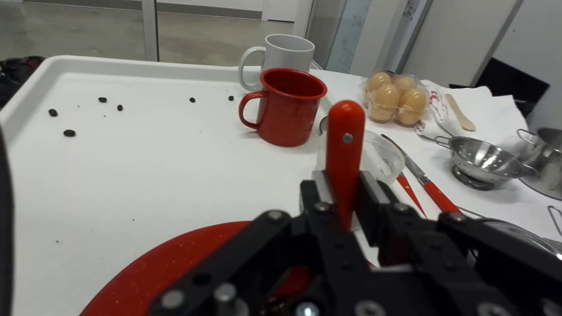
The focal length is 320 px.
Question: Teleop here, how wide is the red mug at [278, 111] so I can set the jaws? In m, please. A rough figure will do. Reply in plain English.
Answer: I'd put it at 0.09 metres.

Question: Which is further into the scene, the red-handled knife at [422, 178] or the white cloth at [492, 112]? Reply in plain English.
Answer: The white cloth is deeper.

